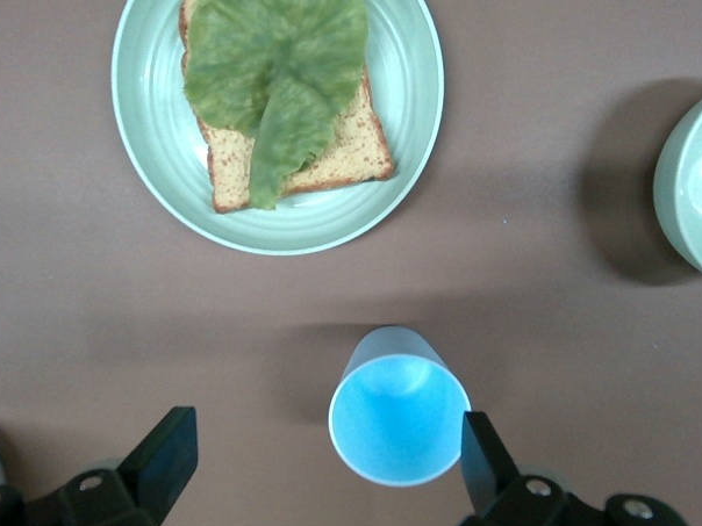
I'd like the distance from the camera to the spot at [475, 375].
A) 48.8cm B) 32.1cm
B
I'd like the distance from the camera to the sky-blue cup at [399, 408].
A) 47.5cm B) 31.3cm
B
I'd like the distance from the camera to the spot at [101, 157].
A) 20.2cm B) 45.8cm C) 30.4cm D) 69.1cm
C
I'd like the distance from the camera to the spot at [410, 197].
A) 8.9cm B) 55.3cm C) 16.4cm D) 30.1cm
D
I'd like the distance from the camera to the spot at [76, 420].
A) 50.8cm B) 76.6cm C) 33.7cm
C
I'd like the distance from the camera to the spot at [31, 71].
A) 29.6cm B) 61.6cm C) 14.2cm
A
